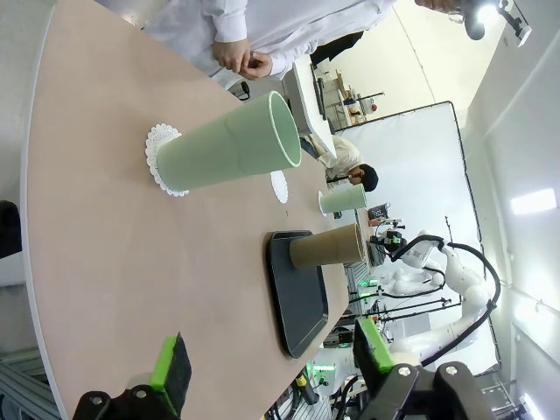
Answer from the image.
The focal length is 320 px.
The camera is separated from the bare coaster at 280,186 by 29.7 inches.
By my estimate, the surface at 434,402 is 3.2 inches from the camera.
From the surface at 434,402 to the bare coaster at 280,186 it is 27.1 inches.
The camera's distance to the surface at 357,108 is greater than its distance to the surface at 430,189 by 40.0 inches.
The distance from the camera to the surface at 198,337 is 14.3 inches.
From the viewpoint of this photo, the surface at 83,248 is 9.7 inches away.
The range from the camera to the surface at 512,62 is 77.4 inches.
